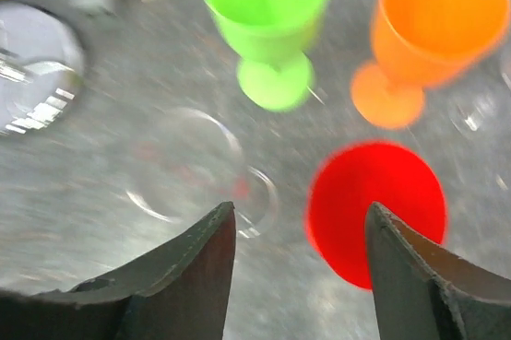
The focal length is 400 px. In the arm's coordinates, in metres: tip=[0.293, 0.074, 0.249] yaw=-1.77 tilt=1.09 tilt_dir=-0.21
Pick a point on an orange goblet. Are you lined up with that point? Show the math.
Orange goblet: at (443, 13)
Where the gripper would land, going straight down: (298, 231)
Gap right in the image ≈ 0.108 m
Gap up in the image ≈ 0.157 m
Image right, in the arm's axes = (cos(yaw), sin(yaw)) = (cos(-1.77), sin(-1.77)) = (-0.198, -0.980)
Image up, in the arm's axes = (-sin(yaw), cos(yaw)) = (0.980, -0.198)
Move = gap right · image right + gap up · image up = 0.108 · (-0.198, -0.980) + 0.157 · (0.980, -0.198) = (0.132, -0.137) m
Target = tip + move = (0.293, 0.074) + (0.132, -0.137) = (0.425, -0.063) m
Distance to move = √(0.132² + (-0.137)²) = 0.190 m
Lined up (within 0.02 m)? 0.190 ≥ 0.02, so no
